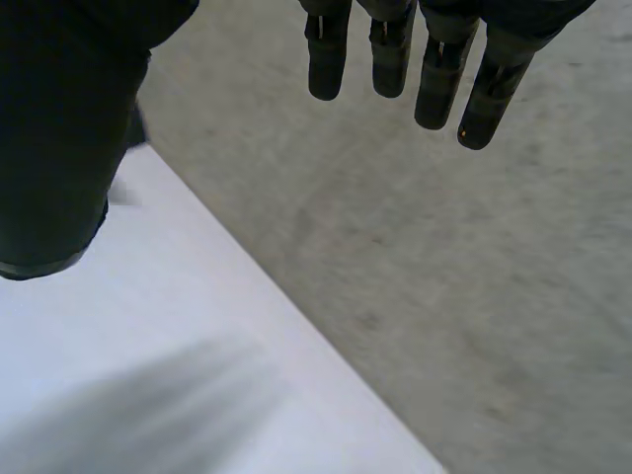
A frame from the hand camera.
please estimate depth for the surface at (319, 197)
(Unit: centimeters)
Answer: About 62.0 cm
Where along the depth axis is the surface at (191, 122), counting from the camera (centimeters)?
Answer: About 70.1 cm
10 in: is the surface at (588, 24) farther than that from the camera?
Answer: Yes
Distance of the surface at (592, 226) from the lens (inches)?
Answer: About 19.6 in
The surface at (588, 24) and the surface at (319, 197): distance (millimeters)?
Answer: About 429 mm
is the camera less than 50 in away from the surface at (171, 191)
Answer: Yes
